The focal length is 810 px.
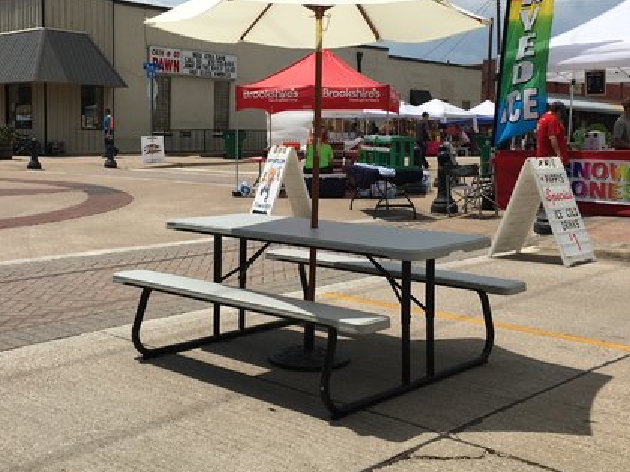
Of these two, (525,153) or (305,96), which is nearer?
(525,153)

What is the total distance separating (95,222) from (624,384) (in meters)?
8.73

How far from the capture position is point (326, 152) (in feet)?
50.4

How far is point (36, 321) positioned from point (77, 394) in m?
1.80

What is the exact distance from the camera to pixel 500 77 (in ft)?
38.3

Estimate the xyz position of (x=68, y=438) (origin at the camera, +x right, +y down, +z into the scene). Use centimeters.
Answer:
(-117, 96, 388)

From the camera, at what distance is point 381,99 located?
51.2ft

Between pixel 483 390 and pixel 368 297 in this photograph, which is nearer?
pixel 483 390

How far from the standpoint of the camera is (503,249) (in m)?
9.29

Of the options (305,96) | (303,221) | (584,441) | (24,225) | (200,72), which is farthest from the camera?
(200,72)

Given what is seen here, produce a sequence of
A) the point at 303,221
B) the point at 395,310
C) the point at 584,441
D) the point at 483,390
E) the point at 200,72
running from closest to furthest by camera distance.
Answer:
the point at 584,441, the point at 483,390, the point at 303,221, the point at 395,310, the point at 200,72

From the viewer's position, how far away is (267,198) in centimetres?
947

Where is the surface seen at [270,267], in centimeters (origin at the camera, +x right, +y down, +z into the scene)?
(-48, 34, 873)

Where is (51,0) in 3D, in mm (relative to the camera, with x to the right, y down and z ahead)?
(-10586, -9461, 31890)

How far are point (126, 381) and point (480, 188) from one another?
991 cm

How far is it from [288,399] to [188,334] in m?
1.54

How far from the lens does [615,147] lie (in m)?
14.9

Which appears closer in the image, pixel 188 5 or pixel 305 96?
pixel 188 5

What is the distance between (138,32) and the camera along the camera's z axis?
34580mm

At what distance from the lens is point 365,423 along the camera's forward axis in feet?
13.7

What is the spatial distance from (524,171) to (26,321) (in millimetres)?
5585

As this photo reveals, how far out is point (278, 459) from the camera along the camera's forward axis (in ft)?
12.1

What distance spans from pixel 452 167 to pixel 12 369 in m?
9.96
